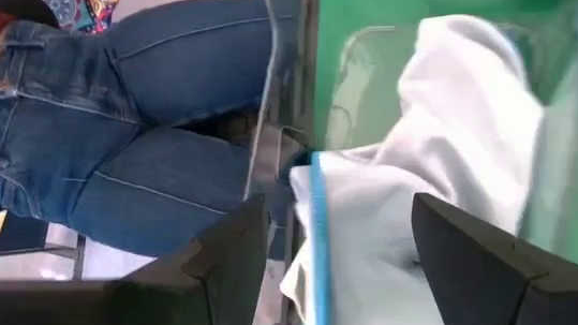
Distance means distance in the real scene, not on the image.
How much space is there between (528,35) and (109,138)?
515mm

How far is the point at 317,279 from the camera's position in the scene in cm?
17.7

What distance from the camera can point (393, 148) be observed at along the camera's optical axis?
8.53 inches

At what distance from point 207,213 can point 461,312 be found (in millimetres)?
430

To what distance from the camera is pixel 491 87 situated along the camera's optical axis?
20.2cm

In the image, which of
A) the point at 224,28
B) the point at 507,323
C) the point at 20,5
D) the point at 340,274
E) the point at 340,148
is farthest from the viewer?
the point at 20,5

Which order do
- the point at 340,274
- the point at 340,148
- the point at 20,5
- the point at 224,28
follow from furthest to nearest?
the point at 20,5 > the point at 224,28 > the point at 340,148 > the point at 340,274

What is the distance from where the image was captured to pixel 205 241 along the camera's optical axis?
0.074 metres

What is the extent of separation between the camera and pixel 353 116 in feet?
0.948

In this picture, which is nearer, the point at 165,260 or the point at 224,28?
the point at 165,260

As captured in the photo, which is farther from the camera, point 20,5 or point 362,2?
point 20,5

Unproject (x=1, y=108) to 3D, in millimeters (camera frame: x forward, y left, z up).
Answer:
(474, 378, 71)

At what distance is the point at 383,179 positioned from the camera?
193mm

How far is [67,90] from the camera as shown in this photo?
49.5 cm

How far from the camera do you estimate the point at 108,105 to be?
0.520m

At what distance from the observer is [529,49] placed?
0.737ft

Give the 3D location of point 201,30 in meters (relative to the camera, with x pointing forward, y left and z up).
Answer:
(0.498, 0.124, 0.188)

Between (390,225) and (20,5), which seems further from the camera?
(20,5)

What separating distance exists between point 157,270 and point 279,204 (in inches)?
7.86

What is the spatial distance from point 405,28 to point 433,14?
0.074 feet

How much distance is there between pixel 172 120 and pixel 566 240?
51.9 centimetres

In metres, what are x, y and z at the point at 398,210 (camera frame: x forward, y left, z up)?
(0.194, -0.062, -0.027)
